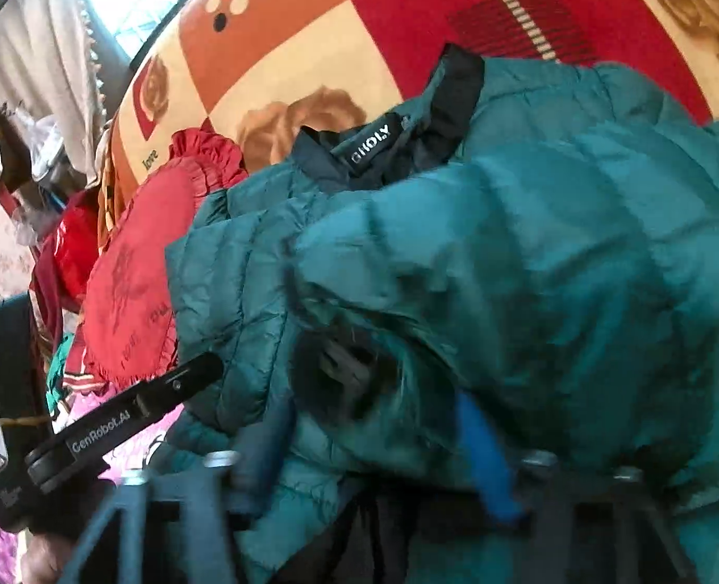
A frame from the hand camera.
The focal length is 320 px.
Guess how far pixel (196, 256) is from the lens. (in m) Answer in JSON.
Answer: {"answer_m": 0.245}
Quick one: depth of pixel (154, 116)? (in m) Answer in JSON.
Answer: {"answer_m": 0.416}
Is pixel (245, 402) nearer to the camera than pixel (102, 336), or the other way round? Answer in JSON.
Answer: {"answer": "pixel (245, 402)"}
